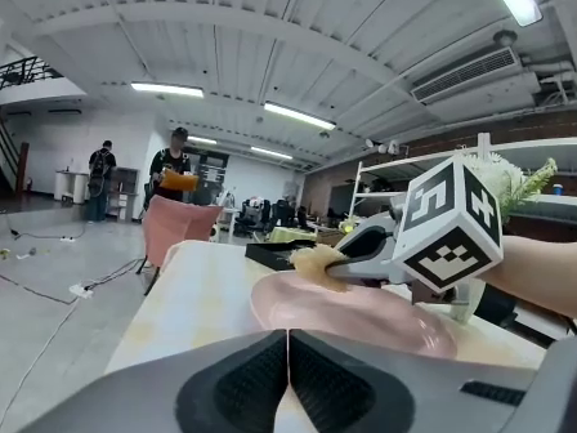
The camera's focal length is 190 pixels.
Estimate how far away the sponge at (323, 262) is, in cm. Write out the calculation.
Actual span: about 5.6 cm
Edges: (315, 284), (329, 247)
Apparent span = sqrt((329 - 315)^2 + (284 - 247)^2) = 40 px
Depth = focal length * actual span / apparent span = 190 * 5.6 / 40 = 26.6 cm
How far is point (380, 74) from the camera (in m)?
1.760
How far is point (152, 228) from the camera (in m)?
1.426
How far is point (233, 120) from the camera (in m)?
4.202
